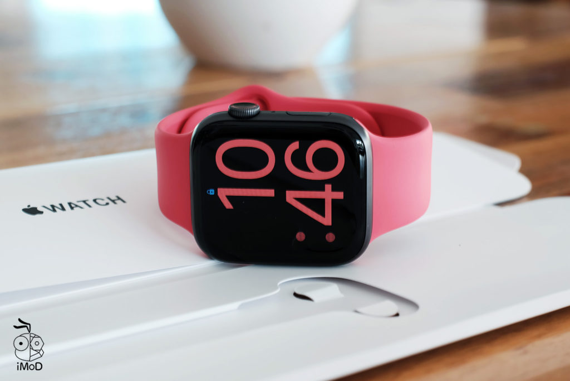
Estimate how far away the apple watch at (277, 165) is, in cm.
23.2
